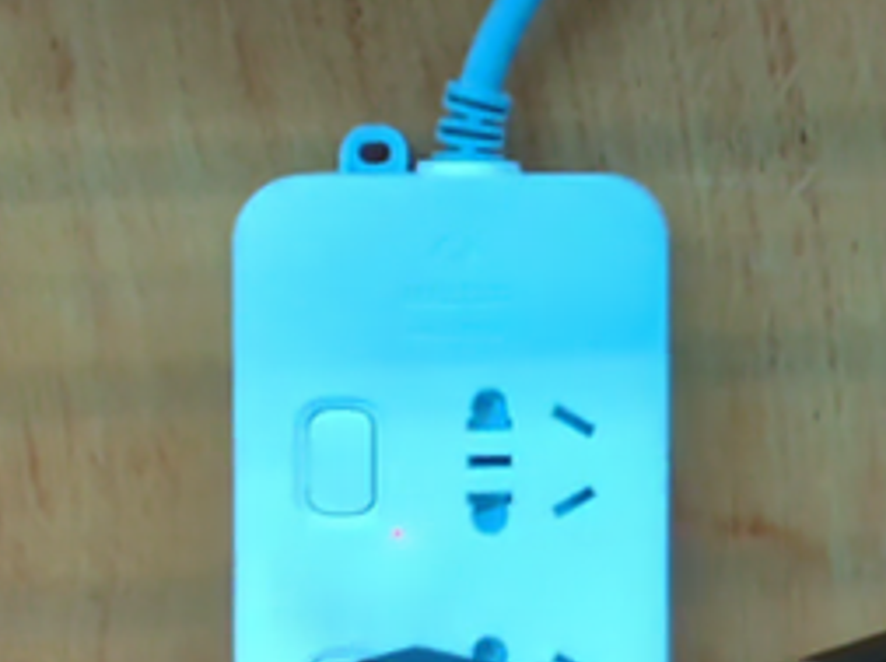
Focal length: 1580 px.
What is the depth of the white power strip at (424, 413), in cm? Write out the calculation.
True size ~ 7.3 cm
Endpoints: (236, 413), (667, 413)
Size in the image = 667 - 236 = 431 px
Depth = focal length * true size / size in the image = 1580 * 7.3 / 431 = 26.8 cm
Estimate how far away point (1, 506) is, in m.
0.298
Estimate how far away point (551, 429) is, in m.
0.268
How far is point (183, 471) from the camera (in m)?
0.298
